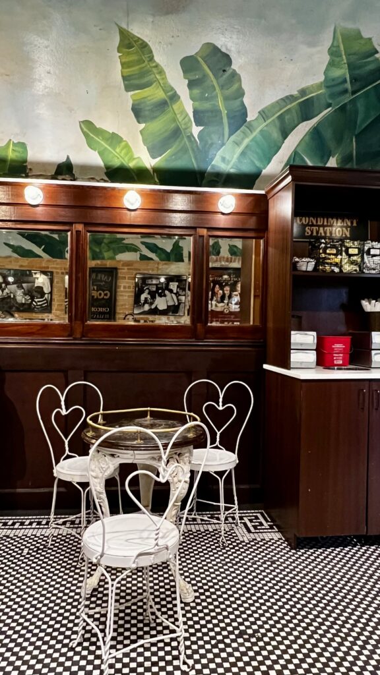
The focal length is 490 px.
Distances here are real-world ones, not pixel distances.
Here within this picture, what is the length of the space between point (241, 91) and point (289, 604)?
3.55 metres

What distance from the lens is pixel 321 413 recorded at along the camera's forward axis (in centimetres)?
318

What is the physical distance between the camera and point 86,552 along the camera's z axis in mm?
2074

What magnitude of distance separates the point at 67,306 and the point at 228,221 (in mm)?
1411

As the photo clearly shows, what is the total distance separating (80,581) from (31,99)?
131 inches

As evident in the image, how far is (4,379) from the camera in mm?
3648

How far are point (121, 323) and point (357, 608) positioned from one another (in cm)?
241

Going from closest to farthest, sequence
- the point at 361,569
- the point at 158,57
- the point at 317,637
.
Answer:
1. the point at 317,637
2. the point at 361,569
3. the point at 158,57

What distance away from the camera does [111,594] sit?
1.97 meters

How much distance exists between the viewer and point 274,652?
7.11 ft

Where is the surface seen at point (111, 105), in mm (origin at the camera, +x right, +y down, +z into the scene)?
(-602, -1771, 3709)

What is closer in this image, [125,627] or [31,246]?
[125,627]

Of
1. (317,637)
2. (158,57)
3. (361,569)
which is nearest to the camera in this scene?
(317,637)

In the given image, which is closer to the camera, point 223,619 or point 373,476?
point 223,619

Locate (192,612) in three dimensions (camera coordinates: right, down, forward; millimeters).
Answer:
(15, 1394, 2459)

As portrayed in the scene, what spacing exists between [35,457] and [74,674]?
1889 mm

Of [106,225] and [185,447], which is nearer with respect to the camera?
[185,447]

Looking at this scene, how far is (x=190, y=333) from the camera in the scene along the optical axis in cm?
382

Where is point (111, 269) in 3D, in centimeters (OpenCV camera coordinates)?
(-61, -53, 376)

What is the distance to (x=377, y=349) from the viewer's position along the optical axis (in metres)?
3.57

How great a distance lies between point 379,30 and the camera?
371 cm

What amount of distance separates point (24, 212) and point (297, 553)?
3.09 metres

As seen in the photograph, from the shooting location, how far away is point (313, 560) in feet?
10.1
